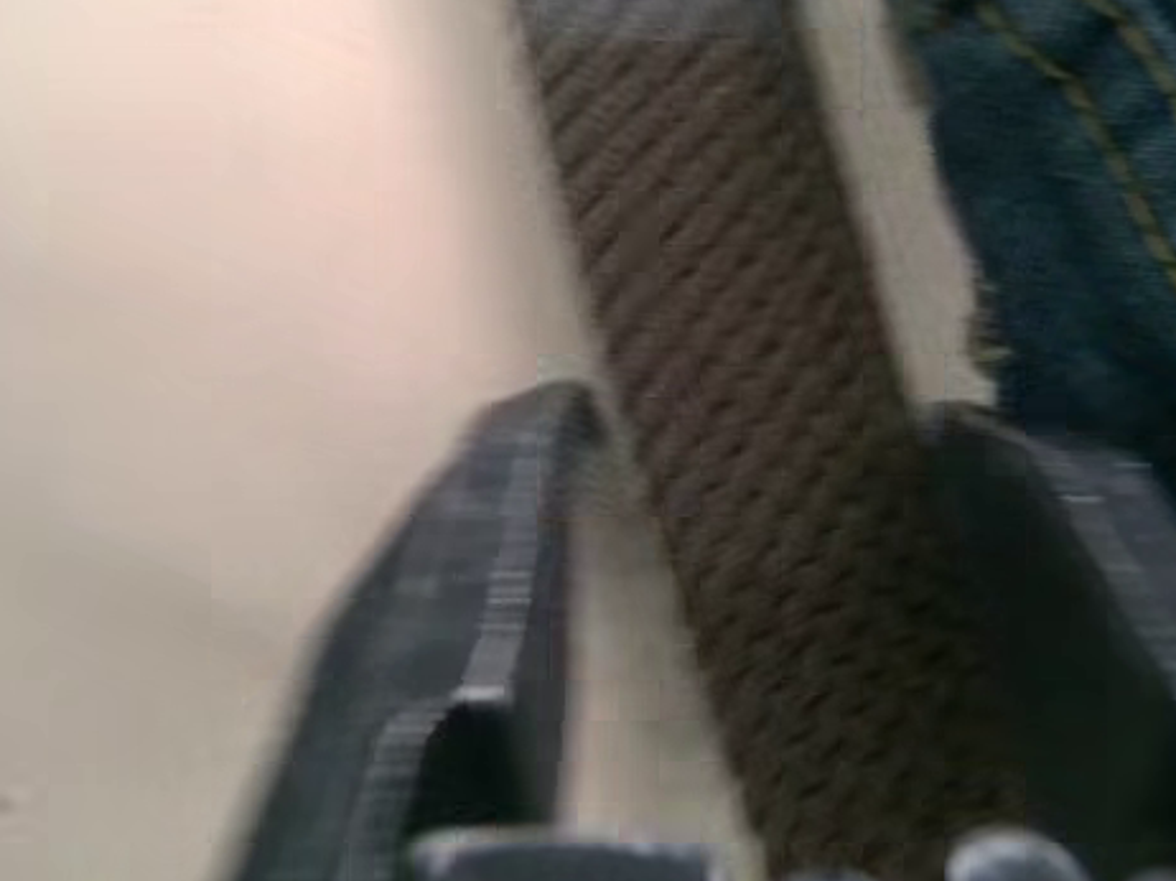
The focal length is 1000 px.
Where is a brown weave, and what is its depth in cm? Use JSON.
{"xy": [742, 541], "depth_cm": 9.1}
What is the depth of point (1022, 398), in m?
0.100
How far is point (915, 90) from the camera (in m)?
0.105
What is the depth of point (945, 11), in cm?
9.5
